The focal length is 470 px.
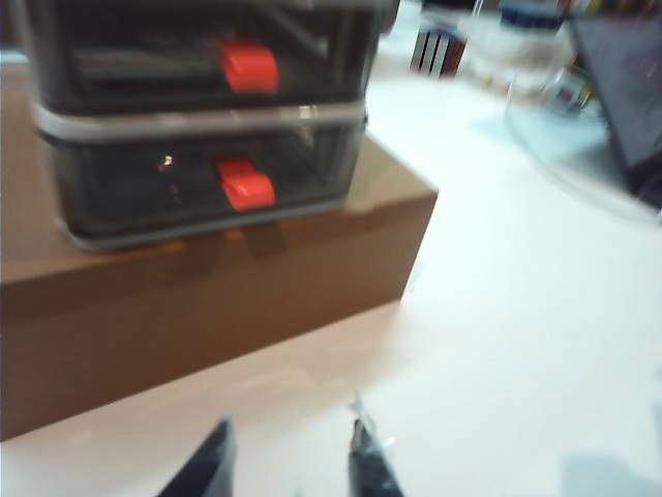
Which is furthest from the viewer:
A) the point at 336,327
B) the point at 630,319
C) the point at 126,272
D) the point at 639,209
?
the point at 639,209

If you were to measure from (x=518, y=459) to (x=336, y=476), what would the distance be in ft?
0.333

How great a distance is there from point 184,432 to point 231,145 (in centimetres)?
14.4

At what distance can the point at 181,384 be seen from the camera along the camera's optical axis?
257 millimetres

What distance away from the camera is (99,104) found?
0.167m

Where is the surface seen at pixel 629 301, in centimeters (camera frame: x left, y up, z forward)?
(-24.1, -4.3, 39.3)

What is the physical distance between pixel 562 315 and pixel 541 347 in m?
0.048

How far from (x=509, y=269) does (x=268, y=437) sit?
25.2 centimetres

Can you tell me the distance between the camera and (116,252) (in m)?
0.201

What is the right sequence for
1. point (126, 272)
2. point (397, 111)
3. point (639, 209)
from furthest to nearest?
point (397, 111) → point (639, 209) → point (126, 272)

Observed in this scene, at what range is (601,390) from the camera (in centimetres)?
30.6

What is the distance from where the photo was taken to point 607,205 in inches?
21.04

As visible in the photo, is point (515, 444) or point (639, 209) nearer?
point (515, 444)

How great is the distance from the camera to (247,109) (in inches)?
7.75

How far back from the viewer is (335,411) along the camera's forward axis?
0.854 ft

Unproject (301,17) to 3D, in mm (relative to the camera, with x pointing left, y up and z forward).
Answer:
(15, 93, 188)

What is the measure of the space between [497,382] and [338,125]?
0.614 ft

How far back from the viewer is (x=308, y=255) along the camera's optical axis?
25.8 centimetres

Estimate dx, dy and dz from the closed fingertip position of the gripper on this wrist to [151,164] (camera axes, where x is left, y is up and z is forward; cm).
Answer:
(6.6, 7.2, 9.3)

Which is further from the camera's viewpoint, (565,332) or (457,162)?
(457,162)

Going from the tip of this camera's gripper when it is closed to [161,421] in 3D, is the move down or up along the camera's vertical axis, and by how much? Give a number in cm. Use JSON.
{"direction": "down", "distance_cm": 4.9}

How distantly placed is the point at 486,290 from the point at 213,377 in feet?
0.717

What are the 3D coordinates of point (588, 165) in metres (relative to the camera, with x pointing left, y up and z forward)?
(-0.325, 0.111, 0.618)

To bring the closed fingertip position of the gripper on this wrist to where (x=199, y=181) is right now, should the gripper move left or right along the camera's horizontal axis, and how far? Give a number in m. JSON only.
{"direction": "left", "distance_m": 0.052}

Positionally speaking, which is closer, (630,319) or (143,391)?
(143,391)

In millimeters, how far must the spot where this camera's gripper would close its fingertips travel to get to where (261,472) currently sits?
151

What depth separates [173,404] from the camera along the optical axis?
0.247 metres
